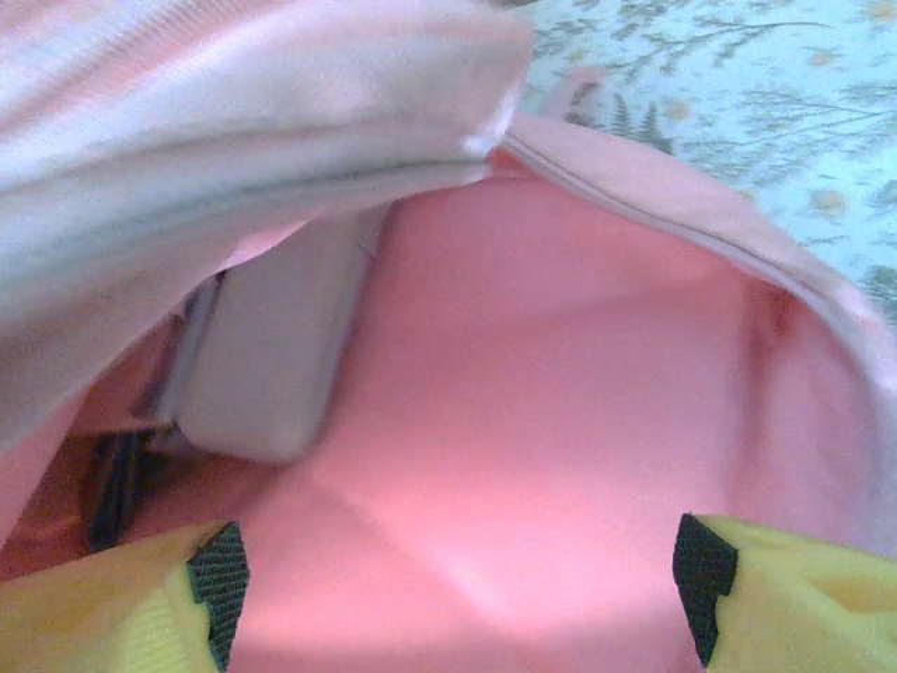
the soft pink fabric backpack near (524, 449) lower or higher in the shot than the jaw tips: higher
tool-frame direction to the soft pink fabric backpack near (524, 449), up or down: down
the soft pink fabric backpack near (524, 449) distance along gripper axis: 11.4 centimeters
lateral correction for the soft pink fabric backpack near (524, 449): right
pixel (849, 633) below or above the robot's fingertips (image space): below
